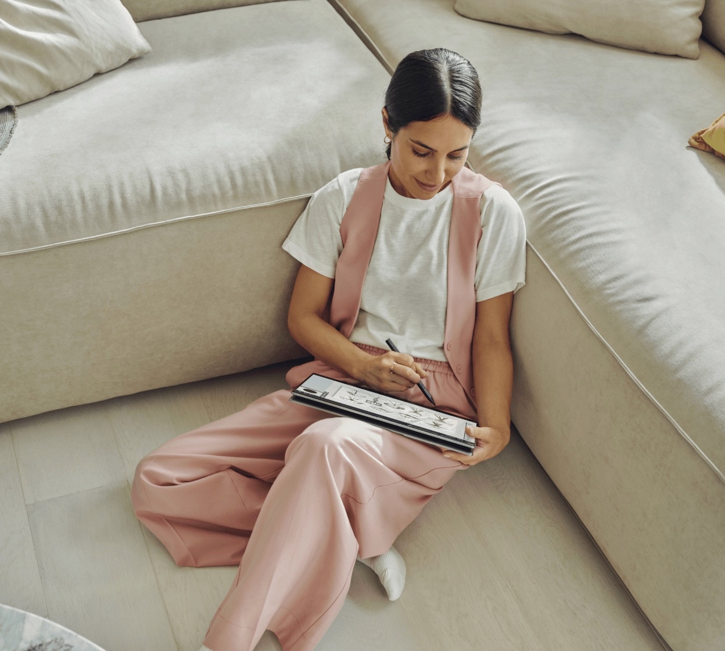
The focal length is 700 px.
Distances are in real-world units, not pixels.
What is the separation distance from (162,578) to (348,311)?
1.80 ft

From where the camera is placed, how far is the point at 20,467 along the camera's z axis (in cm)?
134

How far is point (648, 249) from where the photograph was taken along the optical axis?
110cm

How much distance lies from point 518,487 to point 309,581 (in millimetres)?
481

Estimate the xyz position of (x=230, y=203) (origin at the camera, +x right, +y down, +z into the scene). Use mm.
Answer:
(-236, -219, 1256)

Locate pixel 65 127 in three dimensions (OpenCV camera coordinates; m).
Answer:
(-0.55, -0.37, 1.30)

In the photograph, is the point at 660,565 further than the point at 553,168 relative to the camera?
No

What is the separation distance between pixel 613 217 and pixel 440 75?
373 mm

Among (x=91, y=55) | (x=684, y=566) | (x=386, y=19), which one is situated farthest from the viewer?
(x=386, y=19)

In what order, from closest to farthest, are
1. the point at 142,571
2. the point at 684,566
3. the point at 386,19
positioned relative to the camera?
the point at 684,566, the point at 142,571, the point at 386,19

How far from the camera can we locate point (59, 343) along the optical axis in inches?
51.0

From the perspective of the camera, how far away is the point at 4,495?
129 cm

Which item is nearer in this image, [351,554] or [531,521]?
[351,554]

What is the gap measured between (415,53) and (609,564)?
91 centimetres

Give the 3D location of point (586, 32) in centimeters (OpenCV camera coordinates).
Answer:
(52, -68, 163)

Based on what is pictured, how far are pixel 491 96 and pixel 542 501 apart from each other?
0.81 metres

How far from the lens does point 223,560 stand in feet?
3.90

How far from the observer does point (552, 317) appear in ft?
3.73

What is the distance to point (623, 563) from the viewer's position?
3.64 ft

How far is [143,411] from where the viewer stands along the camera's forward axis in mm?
1458

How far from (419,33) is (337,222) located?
2.16ft

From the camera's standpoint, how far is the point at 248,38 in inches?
62.4

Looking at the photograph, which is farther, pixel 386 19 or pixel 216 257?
pixel 386 19
